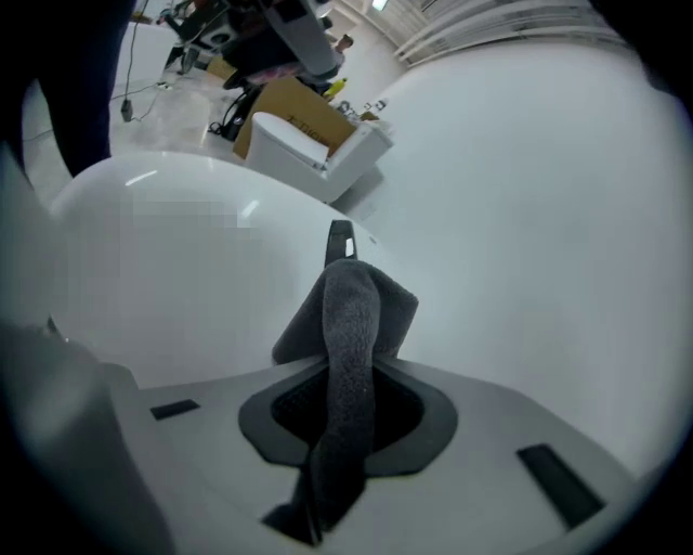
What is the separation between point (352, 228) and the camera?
312mm

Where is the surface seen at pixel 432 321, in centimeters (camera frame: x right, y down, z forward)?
(17.1, 9.3, 30.4)

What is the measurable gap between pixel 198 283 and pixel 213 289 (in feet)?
0.054

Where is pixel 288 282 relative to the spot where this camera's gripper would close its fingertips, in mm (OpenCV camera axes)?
(-65, -45, 84)

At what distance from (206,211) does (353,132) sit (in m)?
0.975

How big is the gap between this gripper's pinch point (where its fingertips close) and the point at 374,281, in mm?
55

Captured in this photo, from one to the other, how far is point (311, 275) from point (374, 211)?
536mm

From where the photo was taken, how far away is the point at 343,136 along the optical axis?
2.821ft

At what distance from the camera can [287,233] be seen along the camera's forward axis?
0.232 m

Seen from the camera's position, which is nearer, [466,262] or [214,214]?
[214,214]

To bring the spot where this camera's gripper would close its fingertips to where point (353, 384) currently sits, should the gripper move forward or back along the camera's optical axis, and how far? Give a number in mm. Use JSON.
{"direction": "back", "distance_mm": 30}

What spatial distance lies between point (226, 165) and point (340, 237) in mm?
257

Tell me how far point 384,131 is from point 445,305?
69.0cm

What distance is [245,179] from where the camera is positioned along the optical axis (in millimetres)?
238

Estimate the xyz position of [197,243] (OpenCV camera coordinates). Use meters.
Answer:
(-0.166, -0.036, 0.140)

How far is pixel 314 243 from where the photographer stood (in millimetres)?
255

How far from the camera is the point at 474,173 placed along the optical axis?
344mm

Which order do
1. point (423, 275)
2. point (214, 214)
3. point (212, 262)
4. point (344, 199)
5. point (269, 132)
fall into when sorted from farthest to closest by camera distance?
1. point (344, 199)
2. point (269, 132)
3. point (423, 275)
4. point (214, 214)
5. point (212, 262)

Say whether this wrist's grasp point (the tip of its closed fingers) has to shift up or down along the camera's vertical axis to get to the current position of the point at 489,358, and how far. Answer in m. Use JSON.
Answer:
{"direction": "down", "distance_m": 0.080}

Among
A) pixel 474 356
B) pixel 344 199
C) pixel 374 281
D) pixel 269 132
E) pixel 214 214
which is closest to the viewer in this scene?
pixel 374 281

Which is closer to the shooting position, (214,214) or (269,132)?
(214,214)

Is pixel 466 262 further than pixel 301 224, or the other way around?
pixel 466 262

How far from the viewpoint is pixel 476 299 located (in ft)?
0.833

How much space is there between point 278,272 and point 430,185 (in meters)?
0.532

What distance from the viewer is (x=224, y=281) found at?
143 millimetres

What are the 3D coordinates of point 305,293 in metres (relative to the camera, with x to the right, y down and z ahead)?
(-0.052, 0.022, 0.197)

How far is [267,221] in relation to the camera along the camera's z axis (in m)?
0.222
